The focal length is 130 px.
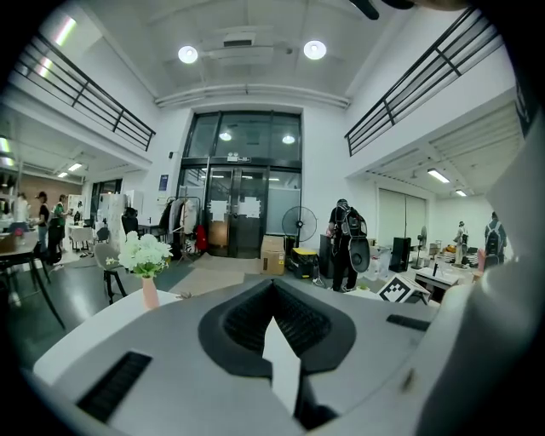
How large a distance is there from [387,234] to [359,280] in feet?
7.652

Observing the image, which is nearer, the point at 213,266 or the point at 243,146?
the point at 213,266

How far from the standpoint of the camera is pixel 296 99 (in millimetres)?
3346

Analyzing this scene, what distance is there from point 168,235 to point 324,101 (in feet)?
20.818

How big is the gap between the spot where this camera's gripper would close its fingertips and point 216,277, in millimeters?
2618

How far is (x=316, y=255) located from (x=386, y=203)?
335.6 cm

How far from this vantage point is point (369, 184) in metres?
3.432

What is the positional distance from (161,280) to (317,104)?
623.4 cm

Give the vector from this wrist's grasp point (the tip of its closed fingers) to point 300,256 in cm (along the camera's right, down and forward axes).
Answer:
(55.3, 73.3, 231.6)

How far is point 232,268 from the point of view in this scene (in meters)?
2.725

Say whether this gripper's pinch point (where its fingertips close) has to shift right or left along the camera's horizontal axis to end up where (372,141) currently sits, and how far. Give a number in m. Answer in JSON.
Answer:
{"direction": "right", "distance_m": 2.268}

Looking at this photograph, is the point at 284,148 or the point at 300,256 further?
the point at 284,148

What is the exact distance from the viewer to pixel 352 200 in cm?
340.5

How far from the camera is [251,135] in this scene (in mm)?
3663

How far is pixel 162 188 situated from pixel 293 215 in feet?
12.844

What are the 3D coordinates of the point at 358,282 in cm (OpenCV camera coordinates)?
(189.0, 142.4, 230.1)

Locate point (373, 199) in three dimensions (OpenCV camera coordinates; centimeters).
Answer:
(320.6, -53.1, 343.1)

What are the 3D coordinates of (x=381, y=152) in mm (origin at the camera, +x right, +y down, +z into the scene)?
(2277, -1334, 2014)

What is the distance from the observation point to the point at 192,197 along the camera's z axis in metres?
3.138

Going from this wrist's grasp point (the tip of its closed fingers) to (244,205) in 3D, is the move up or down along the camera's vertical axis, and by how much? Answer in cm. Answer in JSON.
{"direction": "up", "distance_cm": 35.6}

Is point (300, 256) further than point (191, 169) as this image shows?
No

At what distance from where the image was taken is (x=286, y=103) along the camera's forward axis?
3350 mm

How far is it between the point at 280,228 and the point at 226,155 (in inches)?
107.63

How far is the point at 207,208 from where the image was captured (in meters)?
3.475

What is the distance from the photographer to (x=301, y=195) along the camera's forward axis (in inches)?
138.50
